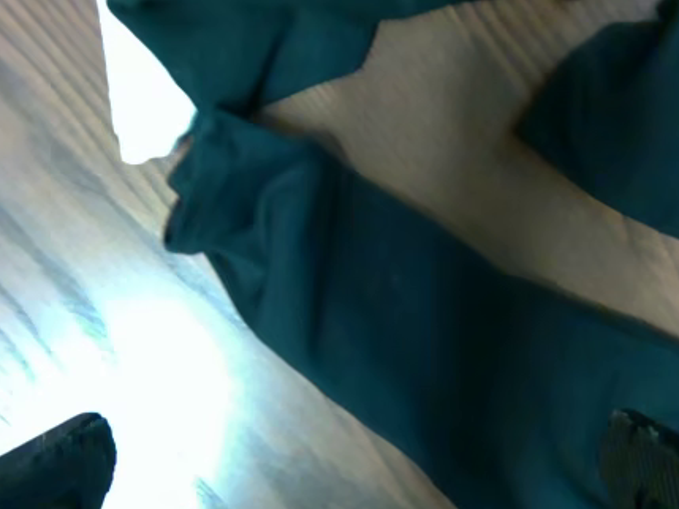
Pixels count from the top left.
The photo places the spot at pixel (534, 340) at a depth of 27 centimeters.
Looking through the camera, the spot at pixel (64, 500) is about 8 centimeters away.
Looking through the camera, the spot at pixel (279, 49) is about 24 centimeters away.
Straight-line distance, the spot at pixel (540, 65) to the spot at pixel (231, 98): 16 centimeters.
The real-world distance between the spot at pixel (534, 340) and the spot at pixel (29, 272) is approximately 26 centimeters.
